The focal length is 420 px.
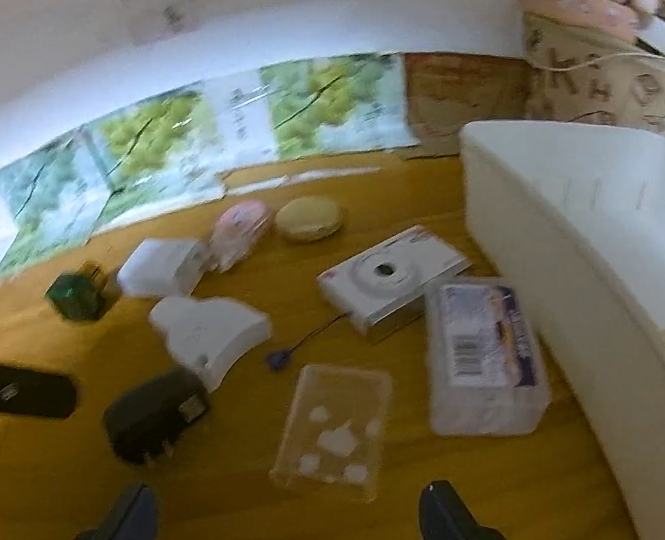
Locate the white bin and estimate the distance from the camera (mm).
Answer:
(625, 303), 156 mm

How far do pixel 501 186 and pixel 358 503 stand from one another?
0.660 feet

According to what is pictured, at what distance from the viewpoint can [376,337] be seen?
245 mm

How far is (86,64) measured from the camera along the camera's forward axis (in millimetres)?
369

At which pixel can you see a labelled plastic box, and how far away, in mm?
(485, 358), 193 mm

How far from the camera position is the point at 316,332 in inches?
10.09

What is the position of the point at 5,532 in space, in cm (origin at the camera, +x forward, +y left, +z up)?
(16.1, 20.2, -14.8)

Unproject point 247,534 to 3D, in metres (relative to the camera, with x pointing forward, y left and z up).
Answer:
(0.166, 0.039, -0.123)

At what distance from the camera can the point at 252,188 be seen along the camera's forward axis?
415 millimetres

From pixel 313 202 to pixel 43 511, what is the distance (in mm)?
302

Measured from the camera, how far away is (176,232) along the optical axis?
37.2 centimetres

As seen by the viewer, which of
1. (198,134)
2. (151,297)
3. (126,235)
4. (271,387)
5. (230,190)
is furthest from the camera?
(198,134)

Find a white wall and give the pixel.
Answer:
(45,52)

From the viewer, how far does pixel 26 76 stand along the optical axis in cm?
35.2

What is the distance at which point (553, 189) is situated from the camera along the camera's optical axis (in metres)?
0.329

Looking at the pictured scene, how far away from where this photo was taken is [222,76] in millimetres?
419

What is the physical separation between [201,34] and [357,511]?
0.448m

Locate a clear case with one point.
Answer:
[331, 440]

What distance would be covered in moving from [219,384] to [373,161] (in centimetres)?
29.3

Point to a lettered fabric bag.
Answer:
(618, 78)

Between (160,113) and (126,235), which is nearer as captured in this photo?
(126,235)

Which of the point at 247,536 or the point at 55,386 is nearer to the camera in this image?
the point at 55,386
